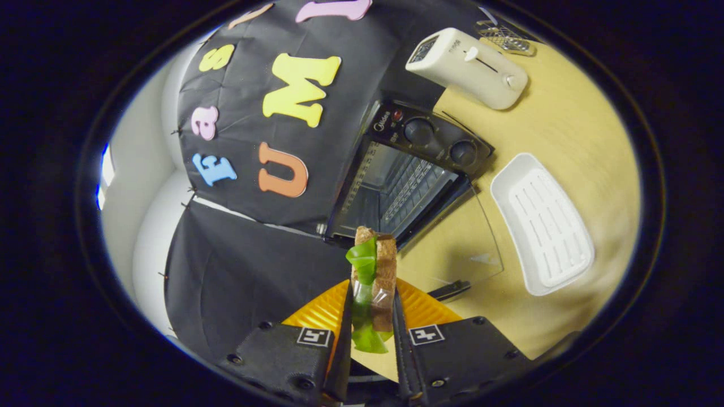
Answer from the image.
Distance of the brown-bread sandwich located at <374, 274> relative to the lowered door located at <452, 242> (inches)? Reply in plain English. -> It comes to 8.4 inches.
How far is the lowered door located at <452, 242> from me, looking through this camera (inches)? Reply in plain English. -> The lowered door located at <452, 242> sits about 10.9 inches away.
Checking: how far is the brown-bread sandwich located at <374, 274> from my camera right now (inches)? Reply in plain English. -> It's about 4.8 inches away.
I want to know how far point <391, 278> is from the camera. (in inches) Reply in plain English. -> About 4.7 inches.
